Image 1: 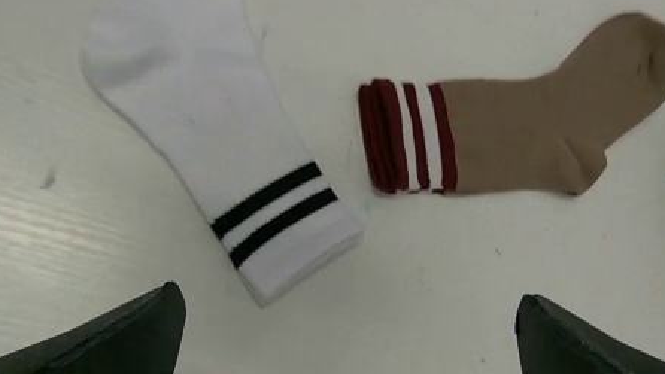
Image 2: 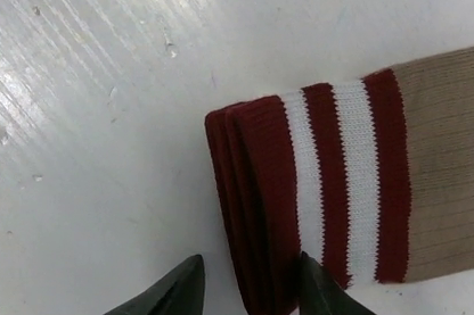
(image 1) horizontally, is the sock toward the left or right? right
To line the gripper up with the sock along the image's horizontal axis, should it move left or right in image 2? right
